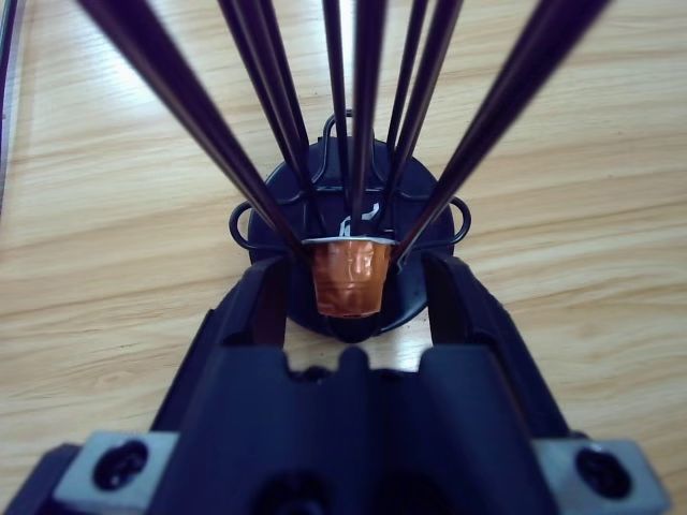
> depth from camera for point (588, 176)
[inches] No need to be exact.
It's roughly 7 in from the lens.
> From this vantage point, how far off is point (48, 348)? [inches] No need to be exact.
Estimated at 7 in.
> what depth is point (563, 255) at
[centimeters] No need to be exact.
Maybe 18 cm.
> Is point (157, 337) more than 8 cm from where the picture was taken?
Yep.
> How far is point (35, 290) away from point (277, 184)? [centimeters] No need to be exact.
It comes to 15 cm.
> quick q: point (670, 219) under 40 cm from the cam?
Yep.
